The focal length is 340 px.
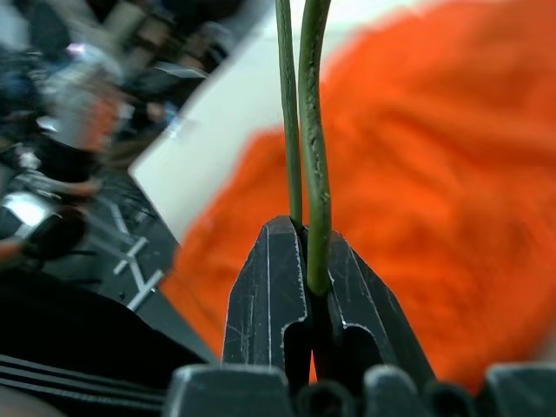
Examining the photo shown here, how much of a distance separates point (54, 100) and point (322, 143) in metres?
0.344

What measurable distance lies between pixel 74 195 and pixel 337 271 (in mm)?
377

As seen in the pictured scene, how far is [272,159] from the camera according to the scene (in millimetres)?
373

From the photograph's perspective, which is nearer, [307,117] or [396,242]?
[307,117]

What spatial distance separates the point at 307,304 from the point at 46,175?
0.379m

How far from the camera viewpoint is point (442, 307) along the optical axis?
189 mm

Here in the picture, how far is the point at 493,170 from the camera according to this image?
21.3 centimetres

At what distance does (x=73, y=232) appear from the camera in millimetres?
373

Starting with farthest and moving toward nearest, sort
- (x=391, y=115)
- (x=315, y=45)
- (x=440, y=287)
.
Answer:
(x=391, y=115)
(x=440, y=287)
(x=315, y=45)

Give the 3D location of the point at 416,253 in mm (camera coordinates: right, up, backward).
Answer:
(89, -29, -214)

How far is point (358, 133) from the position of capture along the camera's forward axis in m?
0.300

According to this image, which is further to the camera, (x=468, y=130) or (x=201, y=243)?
(x=201, y=243)

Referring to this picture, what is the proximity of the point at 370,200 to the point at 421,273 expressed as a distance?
2.86 inches

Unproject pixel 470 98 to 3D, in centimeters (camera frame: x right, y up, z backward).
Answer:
(13.7, 7.5, -23.7)

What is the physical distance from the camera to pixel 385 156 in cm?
27.0

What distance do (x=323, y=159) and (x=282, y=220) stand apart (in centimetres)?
2.5

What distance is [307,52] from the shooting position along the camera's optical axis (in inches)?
2.42

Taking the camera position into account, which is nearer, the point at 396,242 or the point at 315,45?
the point at 315,45

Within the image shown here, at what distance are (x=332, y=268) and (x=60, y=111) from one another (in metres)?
0.349

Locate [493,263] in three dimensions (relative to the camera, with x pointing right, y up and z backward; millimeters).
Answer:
(119, -31, -185)

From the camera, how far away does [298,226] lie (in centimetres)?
8.4

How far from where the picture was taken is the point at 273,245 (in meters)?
0.073

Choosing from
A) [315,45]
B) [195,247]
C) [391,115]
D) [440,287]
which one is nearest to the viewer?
[315,45]
